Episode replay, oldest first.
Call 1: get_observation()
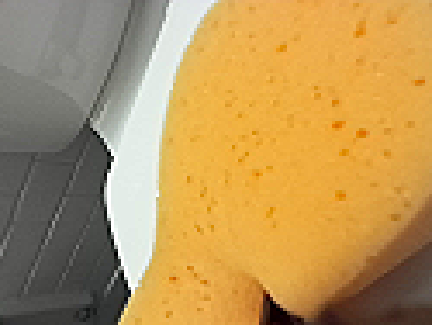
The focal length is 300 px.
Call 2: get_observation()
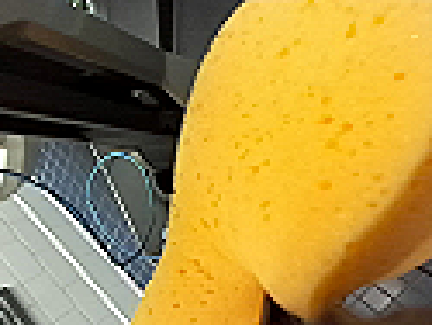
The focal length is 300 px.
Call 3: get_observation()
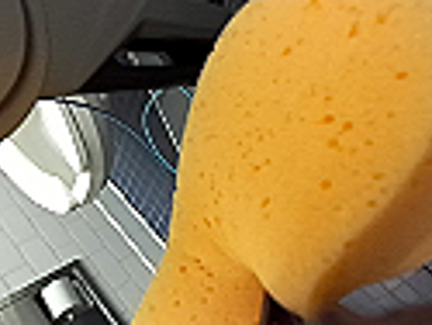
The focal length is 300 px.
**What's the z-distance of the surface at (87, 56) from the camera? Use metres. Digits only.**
0.192

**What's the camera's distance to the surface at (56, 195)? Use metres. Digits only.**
0.793

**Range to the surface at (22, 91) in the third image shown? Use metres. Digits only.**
0.141

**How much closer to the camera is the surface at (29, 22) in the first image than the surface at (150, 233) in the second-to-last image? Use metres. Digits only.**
0.226

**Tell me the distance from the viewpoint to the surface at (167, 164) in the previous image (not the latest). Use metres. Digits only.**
0.412

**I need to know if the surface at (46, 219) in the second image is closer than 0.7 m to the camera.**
Nope.

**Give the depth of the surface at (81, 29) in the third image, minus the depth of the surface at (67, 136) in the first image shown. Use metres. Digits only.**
-0.224

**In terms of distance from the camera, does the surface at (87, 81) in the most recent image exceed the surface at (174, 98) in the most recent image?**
Nope.

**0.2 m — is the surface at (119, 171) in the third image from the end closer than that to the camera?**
Nope.

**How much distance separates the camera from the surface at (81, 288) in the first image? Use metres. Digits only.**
0.864

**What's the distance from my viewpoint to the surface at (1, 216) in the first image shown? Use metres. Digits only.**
0.609

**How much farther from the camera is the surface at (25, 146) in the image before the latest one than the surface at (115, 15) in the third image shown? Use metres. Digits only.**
0.407

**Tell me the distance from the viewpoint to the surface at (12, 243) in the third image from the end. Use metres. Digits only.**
0.657

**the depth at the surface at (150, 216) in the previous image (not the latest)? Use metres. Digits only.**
0.532

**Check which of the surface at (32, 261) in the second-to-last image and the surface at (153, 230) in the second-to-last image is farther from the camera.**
surface at (32, 261) in the second-to-last image

